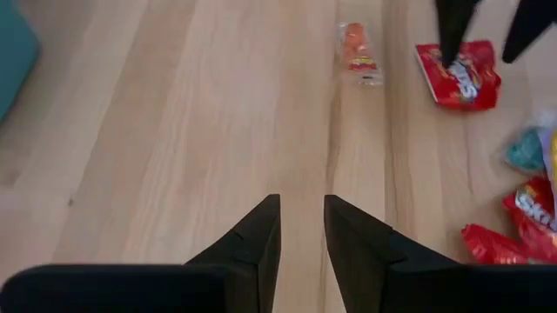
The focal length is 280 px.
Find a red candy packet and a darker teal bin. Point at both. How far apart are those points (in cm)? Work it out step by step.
Red candy packet: at (465, 85), depth ≈ 24.3 cm
Darker teal bin: at (18, 39), depth ≈ 22.2 cm
Gap across the image ≈ 36.9 cm
Depth gap = 24.3 - 22.2 = 2.1 cm
Straight-line distance = sqrt(gap across the image^2 + depth gap^2) = sqrt(36.9^2 + 2.1^2) = 37.0 cm
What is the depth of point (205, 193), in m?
0.215
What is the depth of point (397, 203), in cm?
21.8
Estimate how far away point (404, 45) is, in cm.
27.4
